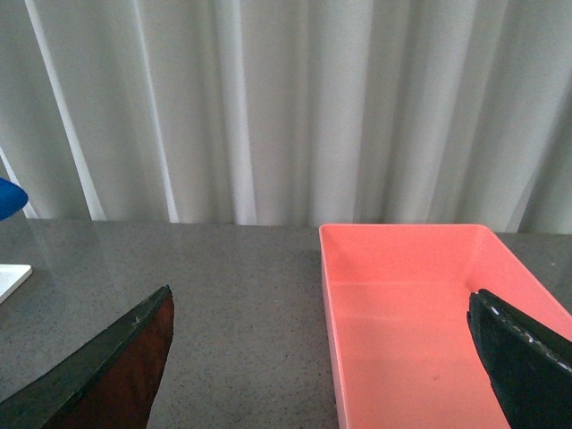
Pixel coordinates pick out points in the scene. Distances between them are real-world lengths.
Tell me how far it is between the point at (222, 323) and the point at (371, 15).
I get 19.2in.
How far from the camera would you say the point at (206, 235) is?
27.0in, roughly.
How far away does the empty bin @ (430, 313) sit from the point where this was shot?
Roughly 19.4in from the viewpoint.
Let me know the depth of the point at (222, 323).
19.1in or so.
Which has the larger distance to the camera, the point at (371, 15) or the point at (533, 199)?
the point at (533, 199)
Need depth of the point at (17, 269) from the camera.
I'd estimate 22.8in.
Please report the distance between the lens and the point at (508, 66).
That's 22.4in.
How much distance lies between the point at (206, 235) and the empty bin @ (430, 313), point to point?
It's about 16.4in.
